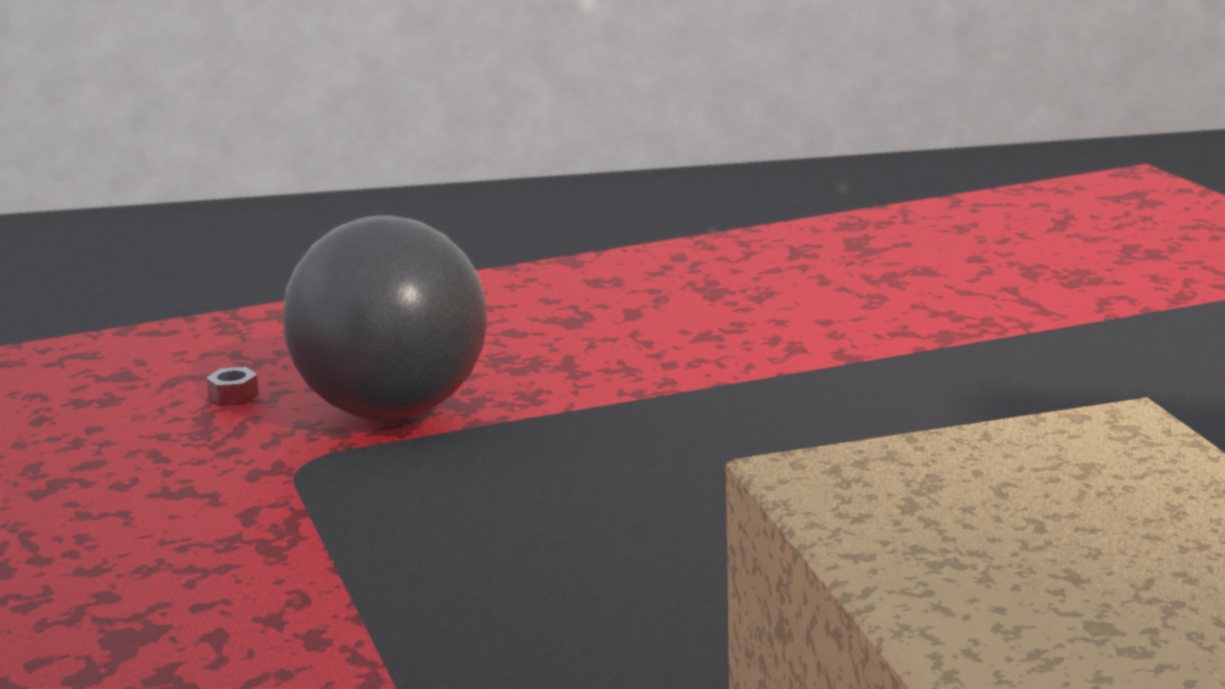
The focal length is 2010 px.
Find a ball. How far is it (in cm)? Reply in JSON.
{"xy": [385, 318], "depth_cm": 40.6}
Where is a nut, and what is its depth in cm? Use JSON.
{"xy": [233, 386], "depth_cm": 44.0}
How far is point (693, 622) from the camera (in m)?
0.344
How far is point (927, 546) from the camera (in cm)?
20.9
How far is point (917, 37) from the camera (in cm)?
363.3
